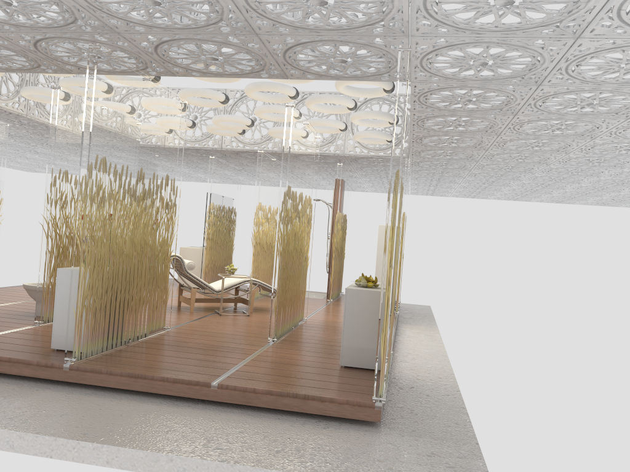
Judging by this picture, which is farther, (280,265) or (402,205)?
(280,265)

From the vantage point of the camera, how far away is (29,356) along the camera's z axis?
454 cm

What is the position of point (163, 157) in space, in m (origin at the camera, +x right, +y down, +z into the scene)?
(-1.58, -0.82, 5.70)

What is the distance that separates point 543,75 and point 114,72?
12.5 feet

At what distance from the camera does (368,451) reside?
3.46 m

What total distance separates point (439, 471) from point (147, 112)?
4077 mm

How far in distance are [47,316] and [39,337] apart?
71cm

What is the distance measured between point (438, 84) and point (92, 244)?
11.8ft

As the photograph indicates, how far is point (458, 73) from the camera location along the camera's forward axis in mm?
5074

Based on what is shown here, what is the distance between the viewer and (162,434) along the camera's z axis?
3484 mm

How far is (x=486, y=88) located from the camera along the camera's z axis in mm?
5466

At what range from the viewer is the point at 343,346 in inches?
196

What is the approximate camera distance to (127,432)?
11.4 feet

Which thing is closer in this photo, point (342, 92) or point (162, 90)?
point (162, 90)

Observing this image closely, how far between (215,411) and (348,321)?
152 centimetres

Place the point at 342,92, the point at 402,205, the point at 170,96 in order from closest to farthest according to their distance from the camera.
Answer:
1. the point at 402,205
2. the point at 170,96
3. the point at 342,92

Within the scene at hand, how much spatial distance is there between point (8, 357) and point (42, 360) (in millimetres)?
286

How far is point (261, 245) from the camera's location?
971 cm

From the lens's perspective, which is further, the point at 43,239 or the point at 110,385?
the point at 43,239

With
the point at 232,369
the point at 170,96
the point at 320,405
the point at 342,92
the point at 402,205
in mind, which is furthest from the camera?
the point at 342,92

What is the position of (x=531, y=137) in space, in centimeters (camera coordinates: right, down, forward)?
(301, -137, 759)

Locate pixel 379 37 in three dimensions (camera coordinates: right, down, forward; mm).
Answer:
(515, -1579, 4329)

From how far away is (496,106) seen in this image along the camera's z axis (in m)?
6.10
